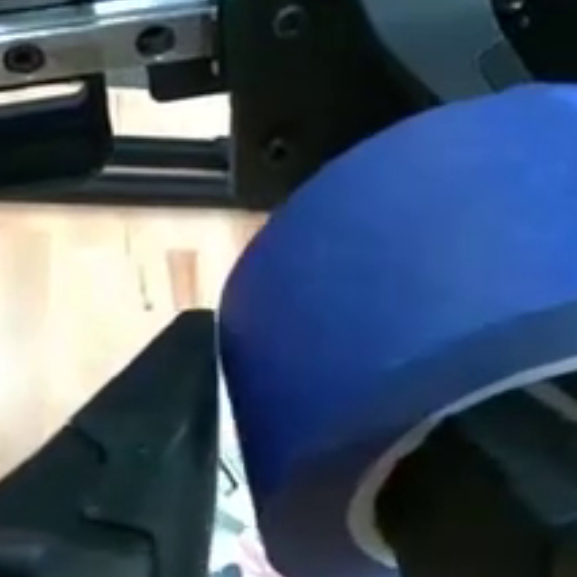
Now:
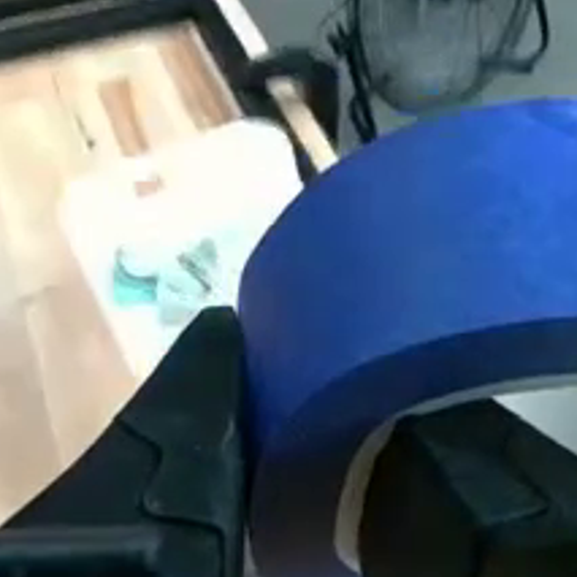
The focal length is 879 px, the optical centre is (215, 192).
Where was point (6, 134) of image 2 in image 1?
[71, 276]
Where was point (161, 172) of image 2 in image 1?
hidden
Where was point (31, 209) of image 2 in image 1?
[76, 357]
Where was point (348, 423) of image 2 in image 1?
on the gripper
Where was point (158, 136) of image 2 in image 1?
hidden
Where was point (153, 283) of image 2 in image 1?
hidden
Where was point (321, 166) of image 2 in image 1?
hidden
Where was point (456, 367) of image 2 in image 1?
on the gripper
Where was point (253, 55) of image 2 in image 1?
hidden
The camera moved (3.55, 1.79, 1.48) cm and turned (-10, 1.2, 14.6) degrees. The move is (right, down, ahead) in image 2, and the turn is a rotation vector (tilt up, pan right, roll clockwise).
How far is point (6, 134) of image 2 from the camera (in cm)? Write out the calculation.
Match in image 1: (71, 276)
Lens distortion: small
With the camera's turn undone = (71, 276) rotated by (10, -1.2, -14.6) degrees = (59, 160)
Shift in x = 59 - 6 = 53 px
Pixels from centre = 59 - 215 = -156 px
Depth = (focal length * move right - pixels from centre * move ahead) / shift = (879 * 3.55 - (-156) * 1.48) / 53 = (3120.45 - (-230.88)) / 53 = 3351.33 / 53 = 63.2 cm
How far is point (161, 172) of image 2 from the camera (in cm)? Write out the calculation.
Match in image 1: hidden, so can't triangulate
Depth ≈ 50.2 cm
